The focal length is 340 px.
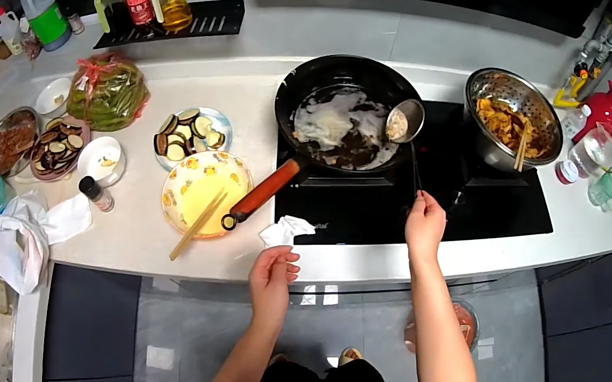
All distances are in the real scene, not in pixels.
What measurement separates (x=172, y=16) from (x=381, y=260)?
777 millimetres

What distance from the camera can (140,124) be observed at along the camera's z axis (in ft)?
2.898

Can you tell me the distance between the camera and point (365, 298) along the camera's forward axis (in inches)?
56.30

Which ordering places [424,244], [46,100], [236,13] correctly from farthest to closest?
1. [46,100]
2. [236,13]
3. [424,244]

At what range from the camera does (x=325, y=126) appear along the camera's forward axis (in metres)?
0.758

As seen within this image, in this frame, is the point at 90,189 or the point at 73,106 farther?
the point at 73,106

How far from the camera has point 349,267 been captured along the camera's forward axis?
2.356ft

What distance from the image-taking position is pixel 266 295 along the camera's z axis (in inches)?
17.48

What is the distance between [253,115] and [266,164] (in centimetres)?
15.7

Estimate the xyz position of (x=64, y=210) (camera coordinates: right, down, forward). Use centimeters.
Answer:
(-64.2, 6.1, 72.9)

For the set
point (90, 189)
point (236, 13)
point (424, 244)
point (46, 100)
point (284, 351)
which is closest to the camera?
point (424, 244)

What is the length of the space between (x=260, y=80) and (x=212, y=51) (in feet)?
0.567

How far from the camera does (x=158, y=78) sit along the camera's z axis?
92.3cm

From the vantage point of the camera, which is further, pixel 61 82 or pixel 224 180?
pixel 61 82

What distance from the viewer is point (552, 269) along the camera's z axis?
1.276 meters

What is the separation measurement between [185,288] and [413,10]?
143.9 centimetres

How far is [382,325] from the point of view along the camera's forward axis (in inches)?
54.31

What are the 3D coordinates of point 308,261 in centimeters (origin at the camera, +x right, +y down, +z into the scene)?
(0.5, 14.9, 70.0)

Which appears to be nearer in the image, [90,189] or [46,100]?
[90,189]

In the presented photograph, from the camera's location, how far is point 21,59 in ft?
2.641

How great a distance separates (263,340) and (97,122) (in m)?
0.746

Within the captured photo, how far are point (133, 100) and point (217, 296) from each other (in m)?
0.966

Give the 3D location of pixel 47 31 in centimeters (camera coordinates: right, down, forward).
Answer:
(-86.6, -52.5, 77.9)
